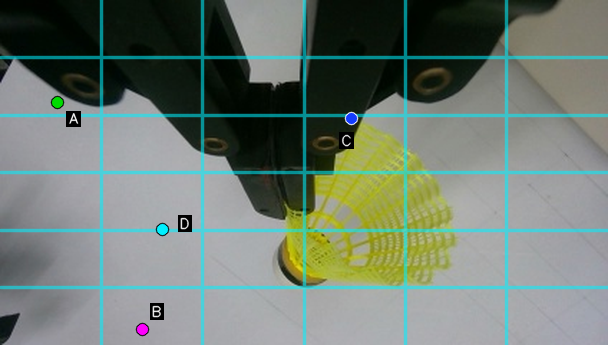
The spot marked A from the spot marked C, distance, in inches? Approximately 10.4 inches.
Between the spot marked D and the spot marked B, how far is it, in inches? Approximately 4.3 inches.
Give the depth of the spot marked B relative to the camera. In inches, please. 11.4 inches or so.
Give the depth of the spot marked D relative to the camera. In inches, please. The camera is 10.2 inches from the spot marked D.
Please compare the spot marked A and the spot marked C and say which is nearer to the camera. The spot marked C is closest.
